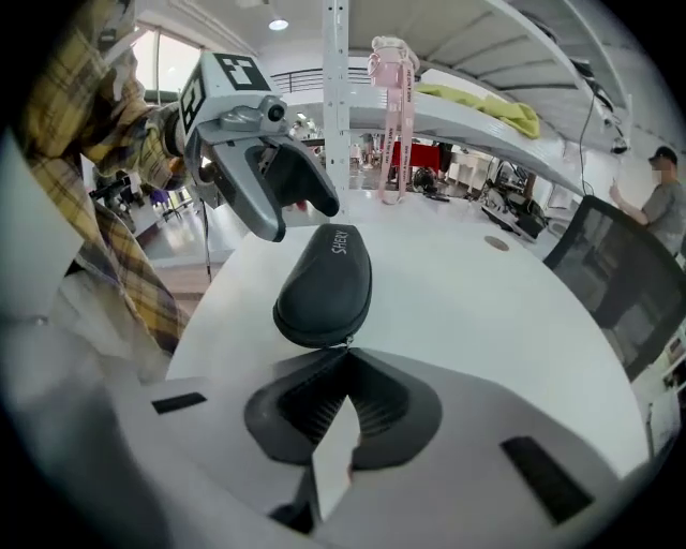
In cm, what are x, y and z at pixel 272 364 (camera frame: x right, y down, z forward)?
(-6.5, 8.6, 12.5)

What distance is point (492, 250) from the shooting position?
9.79 inches

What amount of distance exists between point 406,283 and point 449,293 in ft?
0.183

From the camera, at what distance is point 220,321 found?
0.150 meters

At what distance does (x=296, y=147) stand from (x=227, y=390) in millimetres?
248

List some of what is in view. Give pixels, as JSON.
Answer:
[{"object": "case", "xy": [326, 281]}]

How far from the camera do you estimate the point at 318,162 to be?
0.168 metres

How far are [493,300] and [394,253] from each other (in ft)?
0.507

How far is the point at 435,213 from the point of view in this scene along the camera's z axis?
2.140 ft

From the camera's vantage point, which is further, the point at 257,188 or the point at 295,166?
the point at 295,166

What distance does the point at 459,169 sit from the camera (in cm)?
297.4

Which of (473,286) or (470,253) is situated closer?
(473,286)

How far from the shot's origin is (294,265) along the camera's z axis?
224 millimetres

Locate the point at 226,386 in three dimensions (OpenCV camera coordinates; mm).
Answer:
(-104, 103, 102)

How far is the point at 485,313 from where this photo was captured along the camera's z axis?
0.152m

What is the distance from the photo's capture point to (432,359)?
123 millimetres

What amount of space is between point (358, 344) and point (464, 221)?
756 mm

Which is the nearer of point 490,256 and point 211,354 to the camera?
point 211,354
